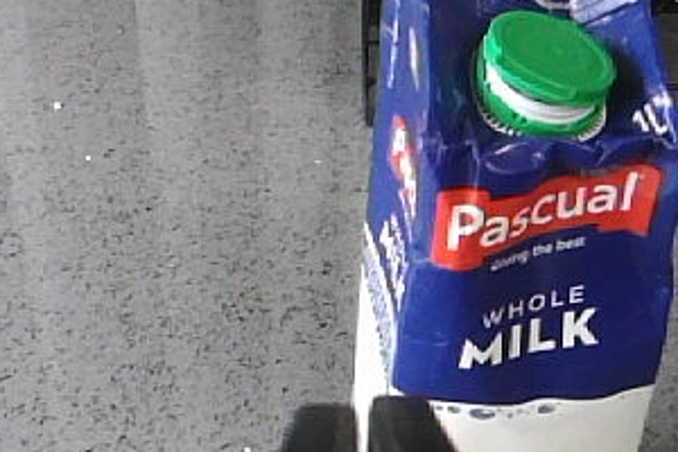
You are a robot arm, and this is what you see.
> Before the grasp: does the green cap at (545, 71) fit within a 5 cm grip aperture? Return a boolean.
True
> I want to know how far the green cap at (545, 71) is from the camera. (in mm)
239
